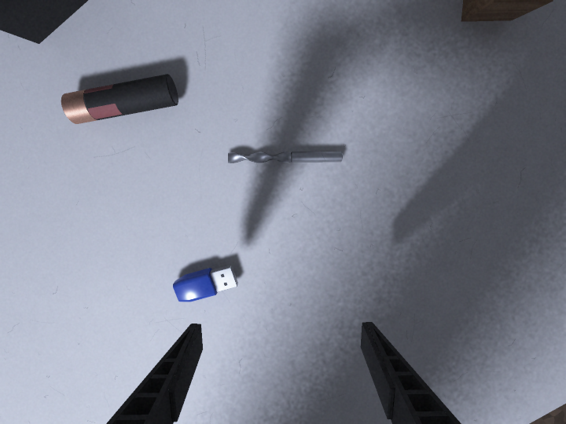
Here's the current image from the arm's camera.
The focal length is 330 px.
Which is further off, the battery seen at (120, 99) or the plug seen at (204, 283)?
The plug
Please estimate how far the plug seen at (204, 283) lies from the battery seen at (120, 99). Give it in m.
0.100 m
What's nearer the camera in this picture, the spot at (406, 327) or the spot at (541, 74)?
The spot at (541, 74)
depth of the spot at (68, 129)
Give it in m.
0.166 m
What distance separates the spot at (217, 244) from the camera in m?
0.182 m
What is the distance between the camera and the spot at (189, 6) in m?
0.153 m
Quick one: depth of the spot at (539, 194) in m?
0.179 m
